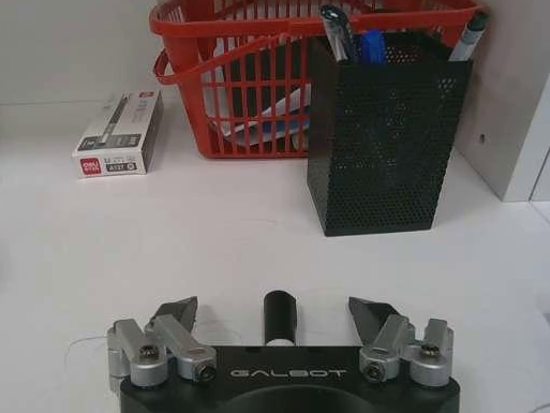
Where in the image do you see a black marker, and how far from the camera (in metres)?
(281, 319), 0.200 metres

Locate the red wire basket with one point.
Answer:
(270, 48)

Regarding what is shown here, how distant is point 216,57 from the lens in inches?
11.53

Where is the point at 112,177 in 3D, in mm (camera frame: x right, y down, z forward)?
(-136, -24, 344)

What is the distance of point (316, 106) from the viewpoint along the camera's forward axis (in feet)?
0.900

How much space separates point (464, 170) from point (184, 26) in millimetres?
242

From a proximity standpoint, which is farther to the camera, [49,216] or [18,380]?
[49,216]

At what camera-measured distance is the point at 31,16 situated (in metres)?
0.437

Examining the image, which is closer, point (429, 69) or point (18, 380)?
point (18, 380)

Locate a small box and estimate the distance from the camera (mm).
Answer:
[120, 133], 361 mm

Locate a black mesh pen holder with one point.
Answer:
[387,135]

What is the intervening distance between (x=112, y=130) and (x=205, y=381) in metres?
0.302

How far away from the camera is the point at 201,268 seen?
254mm

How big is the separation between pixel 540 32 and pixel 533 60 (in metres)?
0.016

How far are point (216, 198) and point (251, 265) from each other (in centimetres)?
8.0

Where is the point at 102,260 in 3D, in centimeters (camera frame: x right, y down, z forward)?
(-10.9, 3.4, 26.0)

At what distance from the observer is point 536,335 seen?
213 mm

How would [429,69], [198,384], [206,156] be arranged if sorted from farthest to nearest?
[206,156] > [429,69] > [198,384]

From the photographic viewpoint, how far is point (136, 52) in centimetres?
46.4

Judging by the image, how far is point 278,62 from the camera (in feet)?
1.014

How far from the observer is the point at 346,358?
0.136 metres
